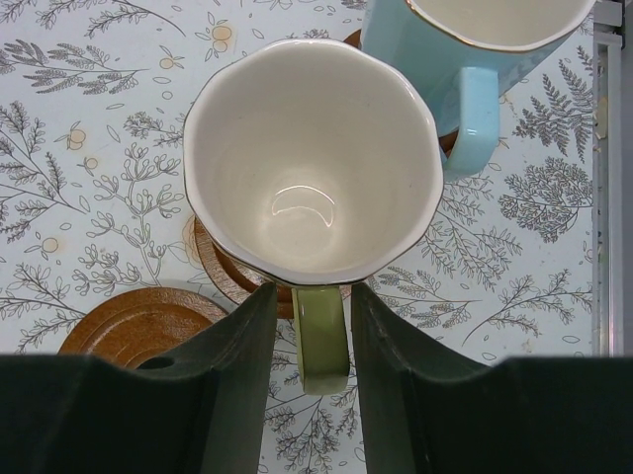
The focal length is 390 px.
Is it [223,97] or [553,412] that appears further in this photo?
[223,97]

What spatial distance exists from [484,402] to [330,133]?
128 mm

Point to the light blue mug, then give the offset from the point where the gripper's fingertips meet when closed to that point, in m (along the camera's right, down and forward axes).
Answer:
[435, 59], offset (0.047, -0.089, -0.001)

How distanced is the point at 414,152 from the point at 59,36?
255mm

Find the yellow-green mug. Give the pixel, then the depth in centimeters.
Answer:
(312, 168), 16.6 centimeters

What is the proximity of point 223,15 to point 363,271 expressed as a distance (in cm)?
23.1

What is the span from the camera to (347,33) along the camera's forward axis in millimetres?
267

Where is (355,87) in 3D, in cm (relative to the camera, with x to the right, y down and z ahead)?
(1.3, -5.4, 13.5)

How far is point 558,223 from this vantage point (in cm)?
25.5

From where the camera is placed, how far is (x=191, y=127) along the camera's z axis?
11.9 centimetres

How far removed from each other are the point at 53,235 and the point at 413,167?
0.214 m

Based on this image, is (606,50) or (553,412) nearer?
(553,412)

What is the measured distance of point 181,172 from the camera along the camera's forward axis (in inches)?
9.51

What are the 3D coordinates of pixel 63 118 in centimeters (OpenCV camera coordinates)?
(-15.9, -7.7, 24.1)

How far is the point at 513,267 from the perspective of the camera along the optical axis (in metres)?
0.248

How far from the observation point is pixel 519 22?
0.154 metres

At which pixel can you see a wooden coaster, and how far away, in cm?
(220, 269), 22.4 cm

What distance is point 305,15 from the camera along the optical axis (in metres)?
0.267

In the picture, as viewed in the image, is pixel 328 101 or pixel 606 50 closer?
pixel 328 101

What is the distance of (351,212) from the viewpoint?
0.168 m
